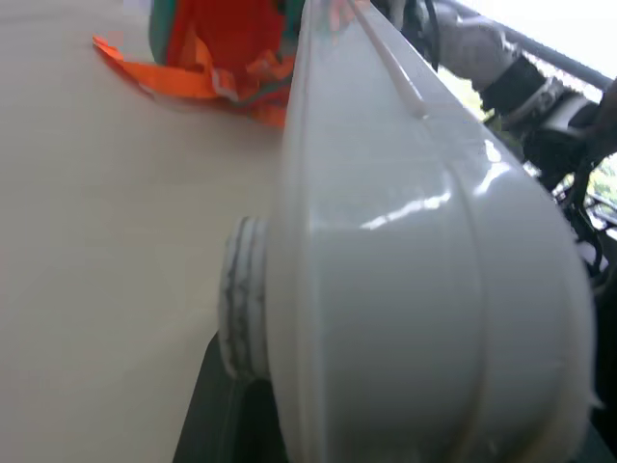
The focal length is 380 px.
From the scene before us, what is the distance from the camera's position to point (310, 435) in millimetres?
53

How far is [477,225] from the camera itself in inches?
2.19

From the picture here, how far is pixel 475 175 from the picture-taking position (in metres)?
0.060

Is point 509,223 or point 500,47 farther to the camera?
point 500,47

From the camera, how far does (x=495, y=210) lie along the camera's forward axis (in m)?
0.057

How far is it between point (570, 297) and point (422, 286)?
0.020 m

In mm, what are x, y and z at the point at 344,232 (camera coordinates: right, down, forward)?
(5, 0, 55)

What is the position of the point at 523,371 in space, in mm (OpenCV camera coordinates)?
(29, 19, 51)

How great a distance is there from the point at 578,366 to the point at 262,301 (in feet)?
0.148

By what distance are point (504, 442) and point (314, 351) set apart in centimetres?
3.1

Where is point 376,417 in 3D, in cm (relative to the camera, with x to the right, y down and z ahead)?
(0.9, 2.5, 5.2)

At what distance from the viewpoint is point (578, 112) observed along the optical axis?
1.138 ft

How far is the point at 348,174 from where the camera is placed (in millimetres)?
60

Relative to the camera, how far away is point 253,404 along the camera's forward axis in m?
0.065

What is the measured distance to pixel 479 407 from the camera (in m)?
0.052

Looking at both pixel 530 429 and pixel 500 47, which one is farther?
pixel 500 47

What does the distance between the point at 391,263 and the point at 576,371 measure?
0.095ft

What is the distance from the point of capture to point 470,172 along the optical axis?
0.200ft

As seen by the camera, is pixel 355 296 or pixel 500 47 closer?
pixel 355 296

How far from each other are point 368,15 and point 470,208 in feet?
0.217

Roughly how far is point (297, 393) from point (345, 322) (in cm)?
1.2
